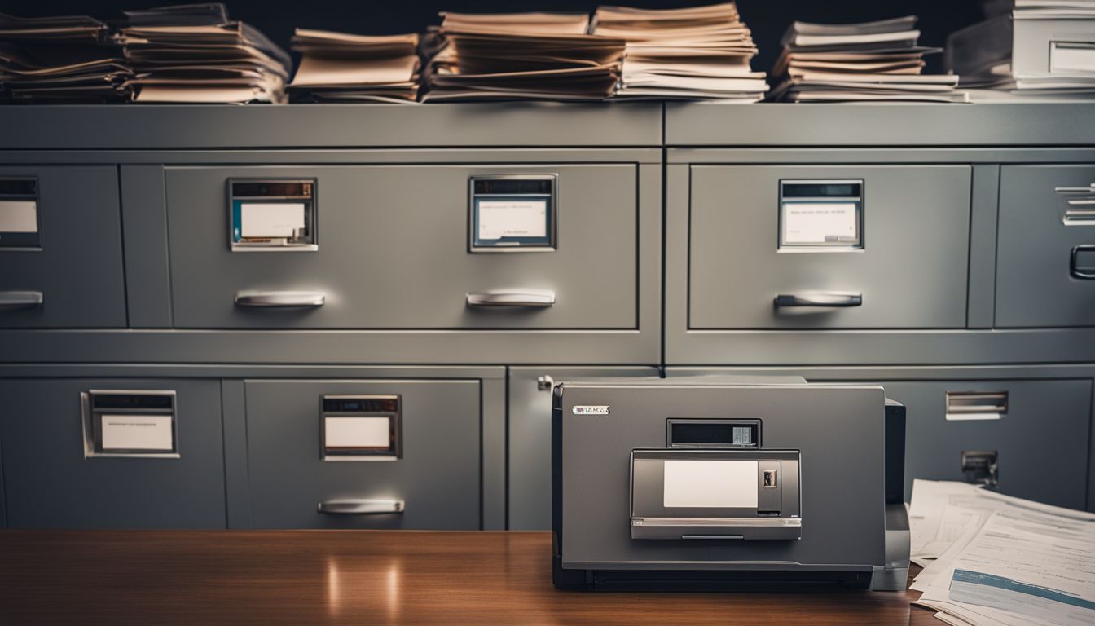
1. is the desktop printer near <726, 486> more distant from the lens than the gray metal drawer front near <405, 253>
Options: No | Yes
No
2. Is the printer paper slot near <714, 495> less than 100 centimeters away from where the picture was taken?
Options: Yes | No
Yes
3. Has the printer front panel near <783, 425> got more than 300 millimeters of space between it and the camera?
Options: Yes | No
Yes
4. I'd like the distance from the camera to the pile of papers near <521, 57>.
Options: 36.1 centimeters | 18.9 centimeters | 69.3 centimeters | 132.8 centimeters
132.8 centimeters
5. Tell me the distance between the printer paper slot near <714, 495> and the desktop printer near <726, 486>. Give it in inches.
0.6 inches
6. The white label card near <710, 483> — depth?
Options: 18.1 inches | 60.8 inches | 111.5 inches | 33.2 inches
33.2 inches
